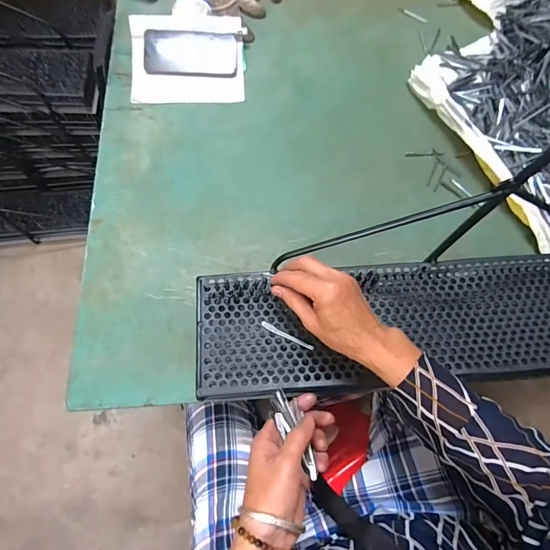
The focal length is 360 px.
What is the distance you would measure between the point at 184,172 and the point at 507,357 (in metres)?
0.52

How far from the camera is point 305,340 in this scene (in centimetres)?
42.9

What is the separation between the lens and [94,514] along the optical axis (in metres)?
0.94

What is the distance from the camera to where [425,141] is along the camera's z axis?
0.62 metres

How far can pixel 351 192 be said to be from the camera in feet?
1.93

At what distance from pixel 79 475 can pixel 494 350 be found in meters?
1.03

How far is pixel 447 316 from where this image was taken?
0.45 m

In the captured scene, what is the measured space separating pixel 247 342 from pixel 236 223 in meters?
0.21

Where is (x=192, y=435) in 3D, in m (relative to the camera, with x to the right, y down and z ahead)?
(-0.120, 0.234, 0.532)

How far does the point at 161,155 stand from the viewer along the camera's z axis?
1.942 ft

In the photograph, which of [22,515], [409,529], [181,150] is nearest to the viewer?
[409,529]

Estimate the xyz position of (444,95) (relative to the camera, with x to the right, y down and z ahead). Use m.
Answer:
(0.293, -0.311, 0.633)

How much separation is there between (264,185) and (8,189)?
965 mm

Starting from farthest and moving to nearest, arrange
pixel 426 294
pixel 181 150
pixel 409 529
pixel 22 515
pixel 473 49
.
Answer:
pixel 22 515 → pixel 473 49 → pixel 181 150 → pixel 426 294 → pixel 409 529

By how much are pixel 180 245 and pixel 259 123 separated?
0.832 ft

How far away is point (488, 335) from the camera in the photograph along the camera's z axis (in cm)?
44.8

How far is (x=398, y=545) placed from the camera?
1.247 ft

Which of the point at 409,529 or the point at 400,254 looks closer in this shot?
the point at 409,529

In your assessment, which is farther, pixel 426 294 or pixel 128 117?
pixel 128 117

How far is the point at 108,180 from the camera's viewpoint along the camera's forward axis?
568mm

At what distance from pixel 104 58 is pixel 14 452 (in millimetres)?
1007

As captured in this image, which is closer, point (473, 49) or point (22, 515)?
point (473, 49)

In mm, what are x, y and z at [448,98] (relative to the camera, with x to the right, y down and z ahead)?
(300, -306, 631)
